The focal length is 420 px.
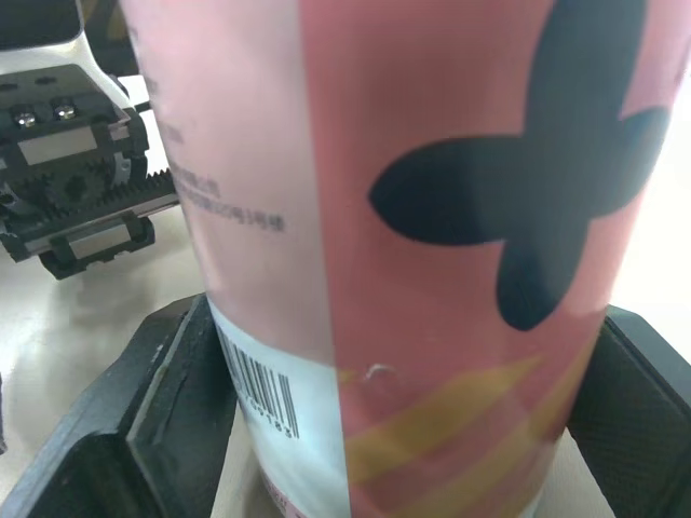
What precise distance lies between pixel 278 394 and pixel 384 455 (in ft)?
0.054

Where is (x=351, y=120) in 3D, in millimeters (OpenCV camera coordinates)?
(0, -13, 40)

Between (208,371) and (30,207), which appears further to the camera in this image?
(30,207)

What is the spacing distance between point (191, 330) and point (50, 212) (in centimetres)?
8.2

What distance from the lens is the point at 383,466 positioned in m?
0.057

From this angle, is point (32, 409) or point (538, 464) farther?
point (32, 409)

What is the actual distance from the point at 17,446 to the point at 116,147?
8.0 centimetres

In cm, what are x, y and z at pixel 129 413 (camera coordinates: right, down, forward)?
(-2.8, 2.0, 5.5)

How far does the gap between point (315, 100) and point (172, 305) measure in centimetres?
4.8

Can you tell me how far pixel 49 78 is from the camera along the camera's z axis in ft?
0.376

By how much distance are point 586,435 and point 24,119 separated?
14.2cm

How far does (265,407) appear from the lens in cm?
6.1

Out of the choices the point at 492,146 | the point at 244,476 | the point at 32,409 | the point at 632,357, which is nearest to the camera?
the point at 492,146

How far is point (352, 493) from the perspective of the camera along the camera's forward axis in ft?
0.197

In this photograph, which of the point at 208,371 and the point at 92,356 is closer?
the point at 208,371

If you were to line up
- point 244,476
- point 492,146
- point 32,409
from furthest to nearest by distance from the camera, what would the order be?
point 32,409, point 244,476, point 492,146

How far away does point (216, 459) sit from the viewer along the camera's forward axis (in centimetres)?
7.1

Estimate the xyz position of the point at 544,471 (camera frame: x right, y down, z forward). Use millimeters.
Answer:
(32, 35, 69)

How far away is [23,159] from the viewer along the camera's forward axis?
105 mm

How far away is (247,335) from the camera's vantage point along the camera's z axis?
0.185 feet

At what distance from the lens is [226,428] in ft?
0.247

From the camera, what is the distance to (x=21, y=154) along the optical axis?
10.5 centimetres

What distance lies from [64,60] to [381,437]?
136 mm
